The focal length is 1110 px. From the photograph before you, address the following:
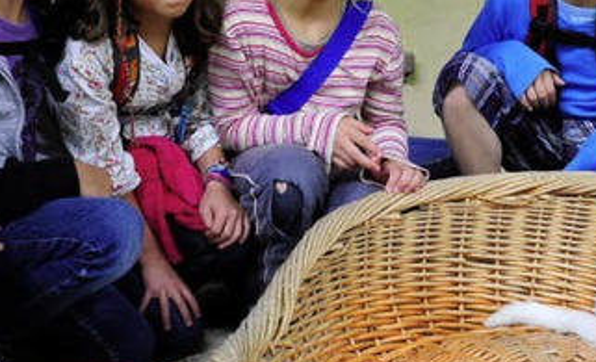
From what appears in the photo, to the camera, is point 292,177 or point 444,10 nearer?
point 292,177

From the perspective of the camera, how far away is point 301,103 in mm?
2190

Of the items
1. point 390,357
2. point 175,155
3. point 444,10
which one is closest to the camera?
point 390,357

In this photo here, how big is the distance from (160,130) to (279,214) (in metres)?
0.30

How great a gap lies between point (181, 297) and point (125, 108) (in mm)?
365

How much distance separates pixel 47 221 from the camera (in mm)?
1842

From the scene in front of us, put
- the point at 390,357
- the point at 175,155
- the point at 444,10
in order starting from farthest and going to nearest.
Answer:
the point at 444,10 → the point at 175,155 → the point at 390,357

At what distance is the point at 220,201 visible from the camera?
2043 mm

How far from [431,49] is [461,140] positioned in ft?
3.88

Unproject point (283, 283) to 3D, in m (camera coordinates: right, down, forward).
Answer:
(-0.02, 0.15, 1.59)

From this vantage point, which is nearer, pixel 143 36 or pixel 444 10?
pixel 143 36

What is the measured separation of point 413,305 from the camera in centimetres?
189

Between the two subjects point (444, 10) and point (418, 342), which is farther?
point (444, 10)

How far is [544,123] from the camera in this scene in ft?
7.64

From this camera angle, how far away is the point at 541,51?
2.32m

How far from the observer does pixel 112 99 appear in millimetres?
1982

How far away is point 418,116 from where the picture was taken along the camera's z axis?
348cm

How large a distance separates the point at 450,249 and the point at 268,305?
47 centimetres

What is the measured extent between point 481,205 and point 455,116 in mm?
455

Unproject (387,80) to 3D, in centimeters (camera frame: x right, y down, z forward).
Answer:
(18, -20, 225)

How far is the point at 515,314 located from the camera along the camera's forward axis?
183cm

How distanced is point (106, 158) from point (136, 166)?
110mm

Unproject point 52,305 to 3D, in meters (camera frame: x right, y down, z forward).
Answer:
(-0.41, 0.21, 1.87)
